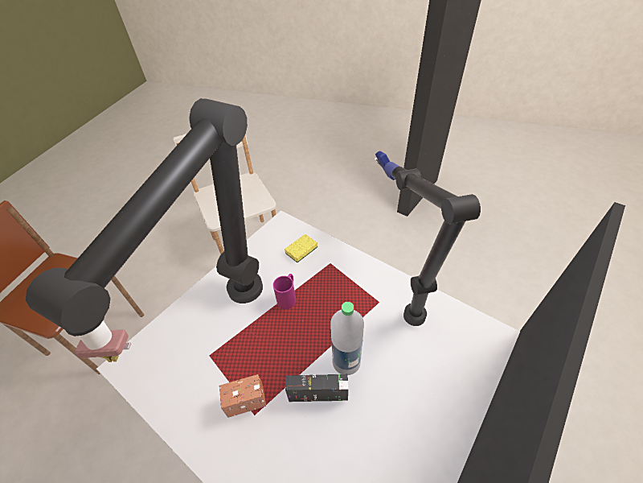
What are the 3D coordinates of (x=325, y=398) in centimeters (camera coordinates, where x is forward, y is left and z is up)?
(102.5, -1.3, -44.8)

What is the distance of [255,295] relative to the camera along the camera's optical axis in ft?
4.157

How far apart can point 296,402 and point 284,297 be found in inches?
12.83

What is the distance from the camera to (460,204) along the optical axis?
0.754 metres

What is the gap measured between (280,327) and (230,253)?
29.8cm

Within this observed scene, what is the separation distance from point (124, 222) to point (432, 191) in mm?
703

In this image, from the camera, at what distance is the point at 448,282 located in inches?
92.21

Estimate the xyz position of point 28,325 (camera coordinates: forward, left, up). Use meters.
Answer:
(1.716, 1.399, -0.401)

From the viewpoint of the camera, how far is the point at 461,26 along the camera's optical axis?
6.621ft

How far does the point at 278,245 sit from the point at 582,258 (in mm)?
1005

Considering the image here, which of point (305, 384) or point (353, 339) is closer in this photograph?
point (353, 339)

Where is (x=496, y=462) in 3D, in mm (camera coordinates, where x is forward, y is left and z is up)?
(632, -307, -388)

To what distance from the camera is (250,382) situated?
100.1cm

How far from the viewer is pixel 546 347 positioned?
0.698 metres

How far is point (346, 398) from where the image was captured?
102.6 cm

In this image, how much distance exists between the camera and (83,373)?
2.026 metres

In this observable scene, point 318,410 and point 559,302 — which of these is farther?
point 318,410

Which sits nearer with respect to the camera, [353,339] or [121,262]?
[121,262]

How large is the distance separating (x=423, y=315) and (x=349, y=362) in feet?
1.031

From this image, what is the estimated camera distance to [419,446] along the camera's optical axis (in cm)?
95.2

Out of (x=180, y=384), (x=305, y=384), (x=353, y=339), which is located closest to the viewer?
(x=353, y=339)

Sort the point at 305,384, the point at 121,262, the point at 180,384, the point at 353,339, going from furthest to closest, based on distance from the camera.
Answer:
the point at 180,384
the point at 305,384
the point at 353,339
the point at 121,262

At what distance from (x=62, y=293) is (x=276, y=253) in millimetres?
823
